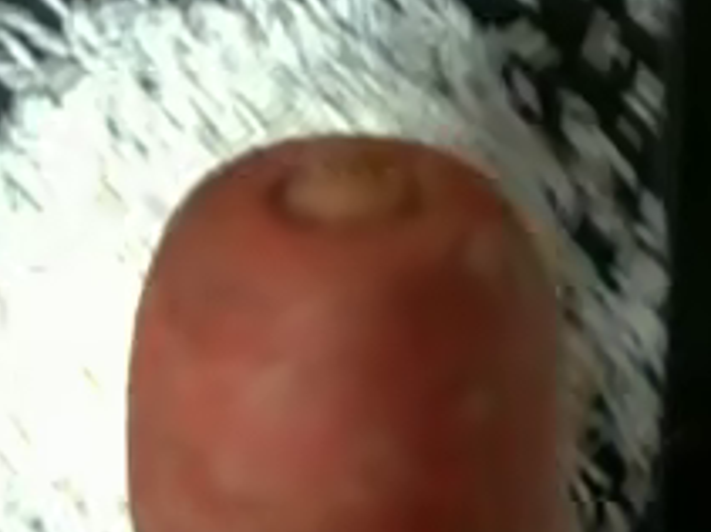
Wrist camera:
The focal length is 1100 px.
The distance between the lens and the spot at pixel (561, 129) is 20.1cm.
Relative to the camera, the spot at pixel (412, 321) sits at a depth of 7.1cm.
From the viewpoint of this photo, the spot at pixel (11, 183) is 17.1cm away.
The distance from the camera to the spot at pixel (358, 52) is 18.6cm.
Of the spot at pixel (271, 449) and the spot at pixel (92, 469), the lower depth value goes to the spot at pixel (271, 449).
